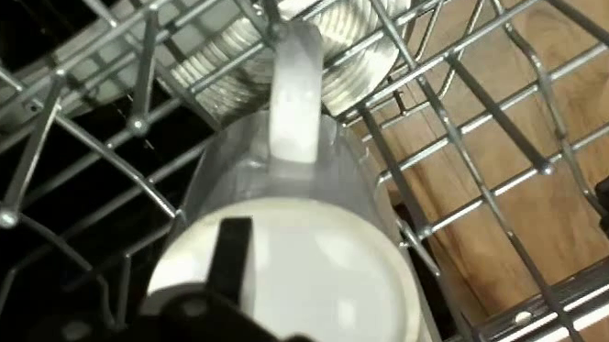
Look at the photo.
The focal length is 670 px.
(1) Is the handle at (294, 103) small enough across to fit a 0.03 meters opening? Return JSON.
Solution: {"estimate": true}
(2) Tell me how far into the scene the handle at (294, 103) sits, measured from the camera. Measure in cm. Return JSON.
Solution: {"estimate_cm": 19.1}
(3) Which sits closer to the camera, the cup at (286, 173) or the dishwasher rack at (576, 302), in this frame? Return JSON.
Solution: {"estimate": "cup"}
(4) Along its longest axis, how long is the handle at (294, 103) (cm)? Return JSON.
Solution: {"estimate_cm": 4.4}
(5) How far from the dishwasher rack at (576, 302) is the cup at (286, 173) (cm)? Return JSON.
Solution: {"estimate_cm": 17.7}
